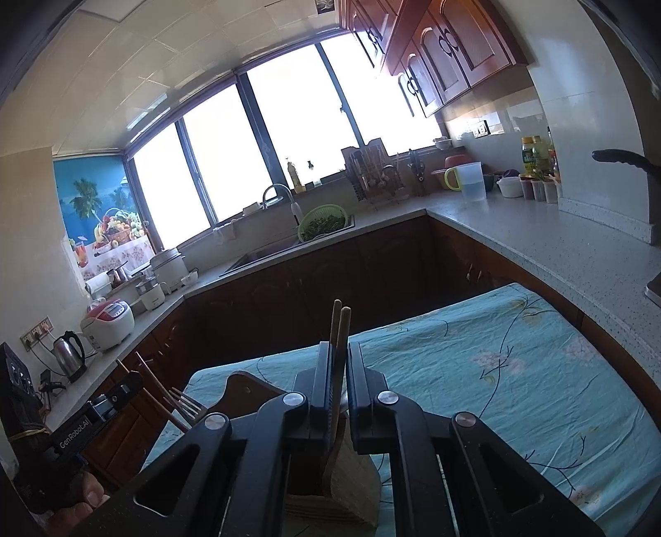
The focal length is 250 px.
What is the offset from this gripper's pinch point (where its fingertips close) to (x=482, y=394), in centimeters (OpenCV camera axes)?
(17.6, 9.8, 11.8)

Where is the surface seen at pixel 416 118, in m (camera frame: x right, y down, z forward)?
(0.660, -1.344, 1.686)

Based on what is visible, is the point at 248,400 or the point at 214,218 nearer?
the point at 248,400

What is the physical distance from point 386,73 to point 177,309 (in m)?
2.204

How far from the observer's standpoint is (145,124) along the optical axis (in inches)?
56.99

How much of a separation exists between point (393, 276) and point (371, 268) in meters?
0.114

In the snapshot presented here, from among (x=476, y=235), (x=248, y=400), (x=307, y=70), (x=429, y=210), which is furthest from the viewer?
(x=307, y=70)

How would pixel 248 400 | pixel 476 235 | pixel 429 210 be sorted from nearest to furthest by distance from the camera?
pixel 248 400 < pixel 476 235 < pixel 429 210

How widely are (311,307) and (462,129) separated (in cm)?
159.5

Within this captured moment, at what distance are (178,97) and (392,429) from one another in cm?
248.7

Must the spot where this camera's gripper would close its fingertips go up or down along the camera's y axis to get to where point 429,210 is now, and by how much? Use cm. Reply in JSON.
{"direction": "up", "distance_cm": 34.4}

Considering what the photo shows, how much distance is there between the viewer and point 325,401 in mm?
80

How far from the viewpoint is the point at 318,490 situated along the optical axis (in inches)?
4.94

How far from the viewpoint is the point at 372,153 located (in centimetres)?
158.6

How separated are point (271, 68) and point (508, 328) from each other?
238.0 cm

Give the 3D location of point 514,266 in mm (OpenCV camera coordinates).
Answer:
(375, -34, 436)

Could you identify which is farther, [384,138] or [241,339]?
[384,138]

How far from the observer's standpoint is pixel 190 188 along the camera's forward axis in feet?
6.289

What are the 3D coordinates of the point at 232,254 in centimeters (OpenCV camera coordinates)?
(-85.1, -23.2, 197.2)

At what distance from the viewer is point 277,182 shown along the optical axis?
1950mm

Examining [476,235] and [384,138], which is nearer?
[476,235]

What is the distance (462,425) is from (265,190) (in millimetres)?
1977

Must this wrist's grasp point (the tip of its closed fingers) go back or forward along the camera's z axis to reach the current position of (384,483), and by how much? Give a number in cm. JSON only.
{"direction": "forward", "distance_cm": 6.8}

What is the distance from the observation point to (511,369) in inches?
10.04

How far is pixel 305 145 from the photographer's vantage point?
6.104ft

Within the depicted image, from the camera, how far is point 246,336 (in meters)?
1.401

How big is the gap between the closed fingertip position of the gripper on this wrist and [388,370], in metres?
0.254
